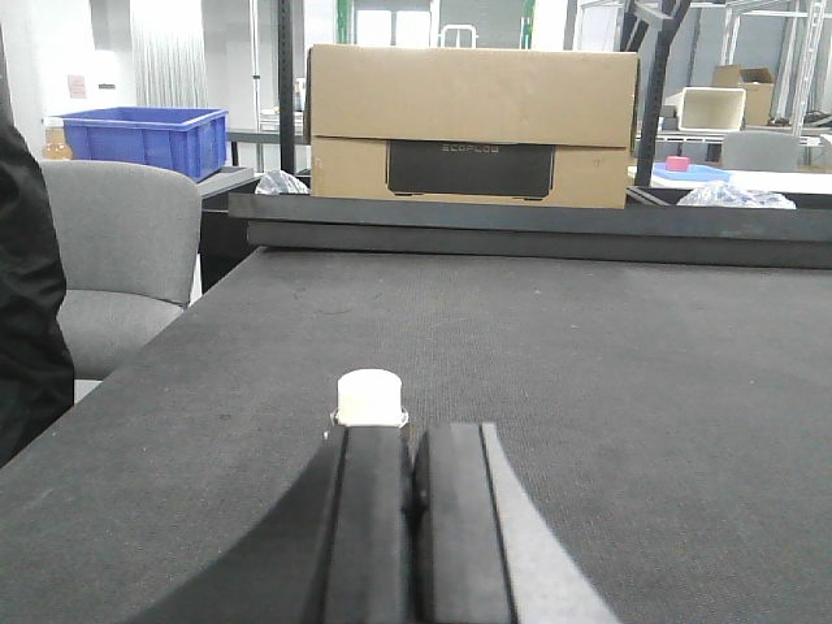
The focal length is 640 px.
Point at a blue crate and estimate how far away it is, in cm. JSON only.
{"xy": [143, 137], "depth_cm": 161.0}
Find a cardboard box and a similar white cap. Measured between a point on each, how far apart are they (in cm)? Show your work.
Cardboard box: at (468, 124), depth ≈ 99.2 cm
Similar white cap: at (368, 397), depth ≈ 37.6 cm
Difference across the image ≈ 33.8 cm
Depth difference = 99.2 − 37.6 = 61.6 cm
Distance = √(difference across the image² + depth difference²) = √(33.8² + 61.6²) = 70.3 cm
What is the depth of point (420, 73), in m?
0.928
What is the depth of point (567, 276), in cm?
81.1
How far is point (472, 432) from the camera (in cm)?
10.2
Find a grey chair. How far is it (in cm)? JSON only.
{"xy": [116, 260], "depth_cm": 140.5}
